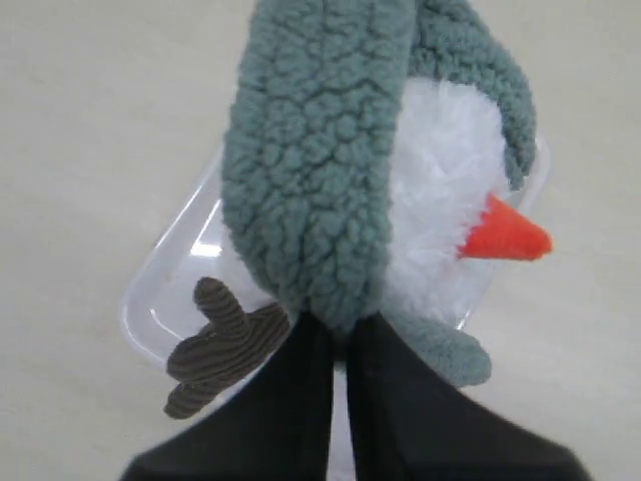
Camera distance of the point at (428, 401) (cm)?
about 7.1 cm
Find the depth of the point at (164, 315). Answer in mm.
about 323 mm
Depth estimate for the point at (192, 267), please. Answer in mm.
about 328 mm
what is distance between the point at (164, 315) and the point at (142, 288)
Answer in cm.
about 2.3 cm
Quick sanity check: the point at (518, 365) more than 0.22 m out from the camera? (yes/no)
yes
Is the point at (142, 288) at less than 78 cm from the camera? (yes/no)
yes
